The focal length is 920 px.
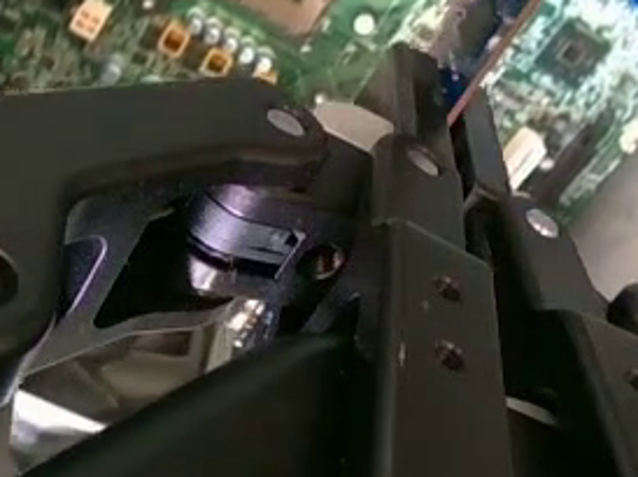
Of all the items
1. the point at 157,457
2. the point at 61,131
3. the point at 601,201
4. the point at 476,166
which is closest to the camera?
the point at 157,457

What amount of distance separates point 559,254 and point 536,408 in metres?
0.031

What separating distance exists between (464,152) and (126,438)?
8.0 cm

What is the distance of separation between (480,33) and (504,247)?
0.136 feet

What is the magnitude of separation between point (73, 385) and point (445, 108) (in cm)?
17.6

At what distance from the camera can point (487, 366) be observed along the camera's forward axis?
8.4cm

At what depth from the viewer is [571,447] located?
0.087m

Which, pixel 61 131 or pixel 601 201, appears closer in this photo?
pixel 61 131

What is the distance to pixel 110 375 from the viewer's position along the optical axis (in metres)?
0.291

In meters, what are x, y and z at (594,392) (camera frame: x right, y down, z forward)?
(0.026, 0.014, 0.087)

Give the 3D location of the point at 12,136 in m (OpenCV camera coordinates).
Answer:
(-0.028, -0.010, 0.087)

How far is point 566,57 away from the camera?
0.344 metres

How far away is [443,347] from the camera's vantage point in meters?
0.084

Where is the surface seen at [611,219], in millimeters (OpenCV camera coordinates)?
(118, -7, 366)

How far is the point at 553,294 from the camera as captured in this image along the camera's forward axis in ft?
0.352

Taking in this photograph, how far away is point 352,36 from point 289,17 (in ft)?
0.082

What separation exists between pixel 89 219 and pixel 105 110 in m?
0.014

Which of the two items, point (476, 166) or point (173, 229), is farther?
point (476, 166)

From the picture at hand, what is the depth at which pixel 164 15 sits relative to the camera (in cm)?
34.6

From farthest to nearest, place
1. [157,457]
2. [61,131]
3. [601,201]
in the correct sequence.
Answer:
[601,201] > [61,131] > [157,457]

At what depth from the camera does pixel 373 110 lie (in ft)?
0.478

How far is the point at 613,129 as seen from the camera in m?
0.361

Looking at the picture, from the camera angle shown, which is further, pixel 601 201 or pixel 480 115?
pixel 601 201
